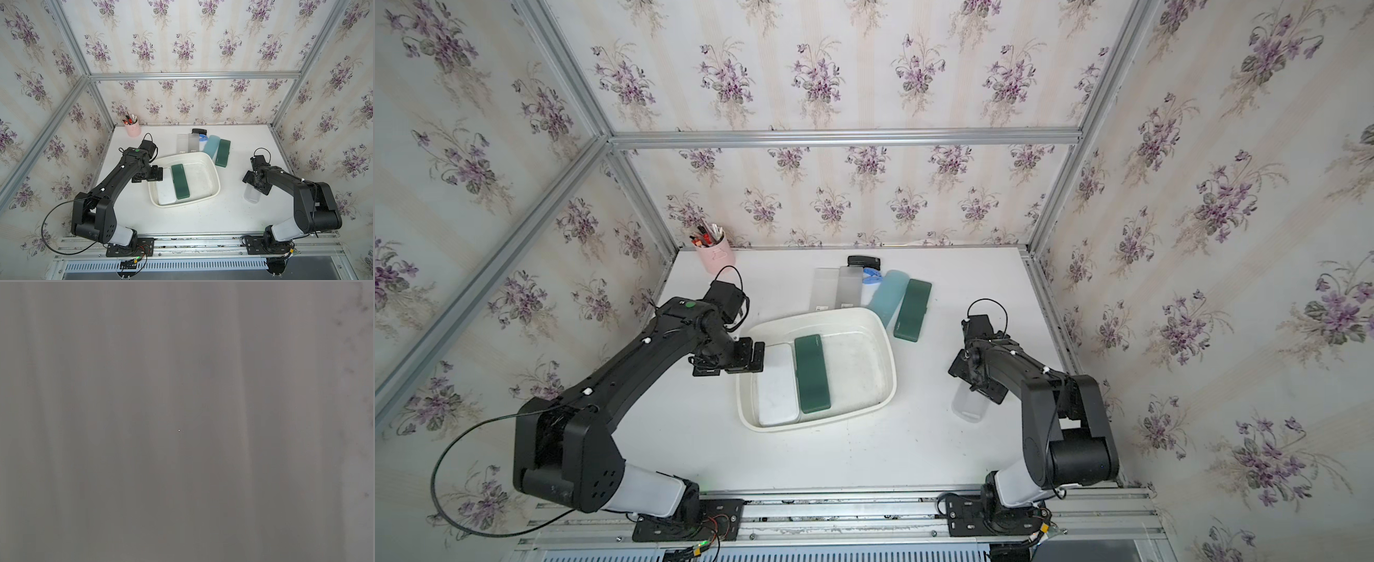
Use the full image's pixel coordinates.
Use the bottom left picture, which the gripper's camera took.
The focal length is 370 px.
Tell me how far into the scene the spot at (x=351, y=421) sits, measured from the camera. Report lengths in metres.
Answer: About 0.092 metres.
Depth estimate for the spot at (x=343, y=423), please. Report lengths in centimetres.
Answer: Estimated at 9.2 centimetres.
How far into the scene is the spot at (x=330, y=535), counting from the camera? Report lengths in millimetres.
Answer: About 96 millimetres from the camera.
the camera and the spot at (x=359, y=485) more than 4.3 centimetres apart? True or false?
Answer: true
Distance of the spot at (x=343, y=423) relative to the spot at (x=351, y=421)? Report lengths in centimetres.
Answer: My estimate is 0.2 centimetres.
